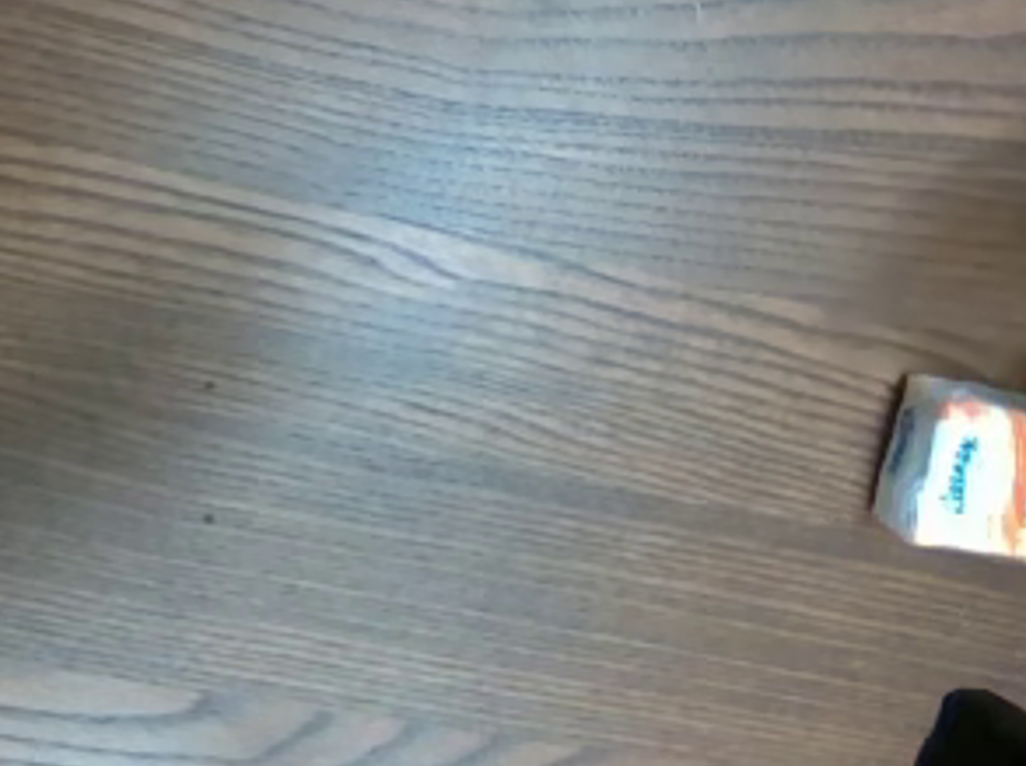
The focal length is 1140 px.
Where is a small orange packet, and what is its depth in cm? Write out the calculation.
Pixel: (1006, 470)
Endpoints: (984, 554), (1024, 395)
Apparent size = sqrt((1024 - 984)^2 + (554 - 395)^2) = 164 px
Real size: about 5.4 cm
Depth = focal length * real size / apparent size = 1140 * 5.4 / 164 = 37.5 cm
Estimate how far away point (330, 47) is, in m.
0.35
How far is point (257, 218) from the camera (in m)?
0.35
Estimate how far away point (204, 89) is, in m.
0.34
